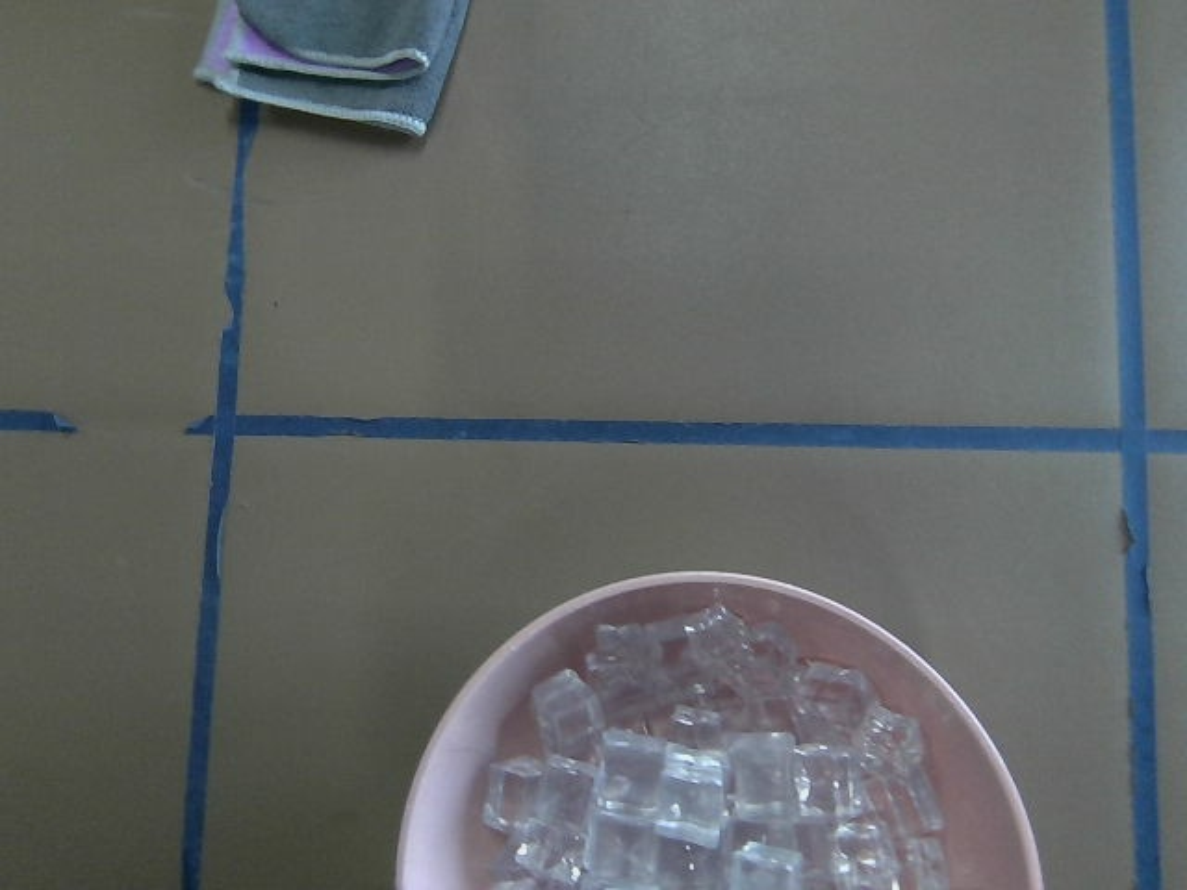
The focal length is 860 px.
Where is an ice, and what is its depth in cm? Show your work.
Pixel: (512, 779)
Edge pixels: (506, 832), (516, 758)
Apparent size = sqrt((516 - 506)^2 + (832 - 758)^2) = 75 px
Real size: about 2.7 cm
Depth = focal length * real size / apparent size = 860 * 2.7 / 75 = 31.0 cm
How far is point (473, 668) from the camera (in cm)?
38.1
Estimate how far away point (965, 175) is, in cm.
38.4
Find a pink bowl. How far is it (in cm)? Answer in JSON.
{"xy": [447, 851], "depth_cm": 31.0}
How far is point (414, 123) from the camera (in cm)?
40.0
